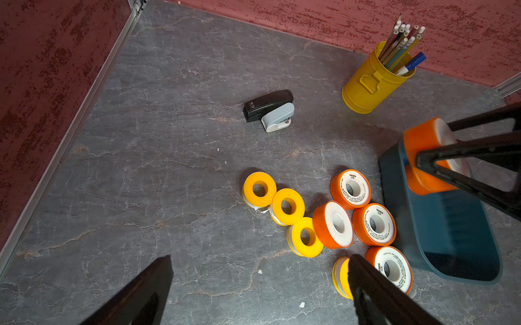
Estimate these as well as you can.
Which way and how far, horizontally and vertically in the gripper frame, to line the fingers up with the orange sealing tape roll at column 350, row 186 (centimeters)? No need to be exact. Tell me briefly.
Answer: It's 19 cm right and 13 cm down.
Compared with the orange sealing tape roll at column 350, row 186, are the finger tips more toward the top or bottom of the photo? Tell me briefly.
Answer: The finger tips are closer to the bottom edge than the orange sealing tape roll at column 350, row 186.
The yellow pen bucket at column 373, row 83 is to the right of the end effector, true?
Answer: yes
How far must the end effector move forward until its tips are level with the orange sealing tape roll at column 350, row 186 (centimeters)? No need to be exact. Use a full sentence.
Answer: The approach-axis offset between the TCP and the orange sealing tape roll at column 350, row 186 is 25 cm.
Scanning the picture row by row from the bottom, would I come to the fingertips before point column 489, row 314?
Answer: No.
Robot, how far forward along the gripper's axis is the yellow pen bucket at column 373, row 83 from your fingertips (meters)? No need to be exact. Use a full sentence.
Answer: For the fingertips to be even with the yellow pen bucket at column 373, row 83, the arm must advance 0.35 m.
